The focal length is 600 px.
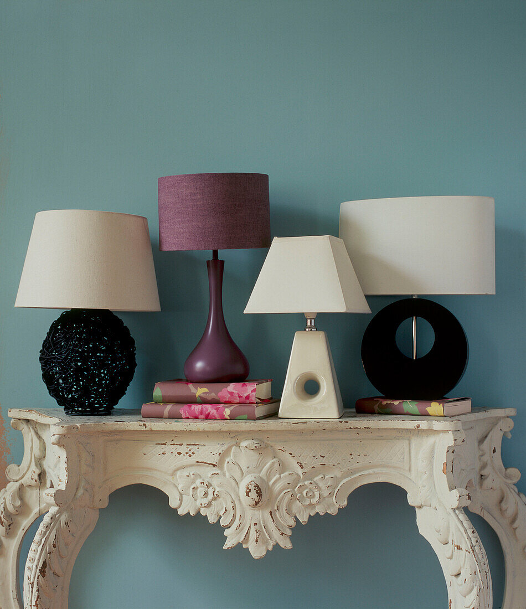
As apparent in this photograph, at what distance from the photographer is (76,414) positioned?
4.31ft

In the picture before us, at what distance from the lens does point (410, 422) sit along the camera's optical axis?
1.13m

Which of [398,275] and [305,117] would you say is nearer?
[398,275]

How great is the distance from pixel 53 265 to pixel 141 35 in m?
0.68

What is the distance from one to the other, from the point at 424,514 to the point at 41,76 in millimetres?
1399

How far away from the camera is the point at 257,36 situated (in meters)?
1.50

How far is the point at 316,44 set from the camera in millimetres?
1480

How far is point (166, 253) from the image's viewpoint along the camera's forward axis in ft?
4.91

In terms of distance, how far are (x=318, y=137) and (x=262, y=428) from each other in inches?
29.0

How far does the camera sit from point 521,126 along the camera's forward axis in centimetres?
142

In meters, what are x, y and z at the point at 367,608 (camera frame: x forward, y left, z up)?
(1.45, -0.25, -0.74)

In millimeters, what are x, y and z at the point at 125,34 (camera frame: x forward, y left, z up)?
(1533, 352, 694)

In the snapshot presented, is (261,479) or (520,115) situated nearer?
(261,479)

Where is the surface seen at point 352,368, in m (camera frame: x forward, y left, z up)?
(1.44, -0.22, -0.15)

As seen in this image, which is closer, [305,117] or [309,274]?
[309,274]

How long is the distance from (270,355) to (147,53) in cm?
83

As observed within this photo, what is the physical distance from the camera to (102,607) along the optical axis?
1505 mm

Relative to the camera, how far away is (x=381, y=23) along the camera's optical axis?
4.81ft

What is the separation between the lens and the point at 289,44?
149 centimetres

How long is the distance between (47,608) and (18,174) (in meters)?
1.03

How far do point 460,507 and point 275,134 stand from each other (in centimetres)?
94
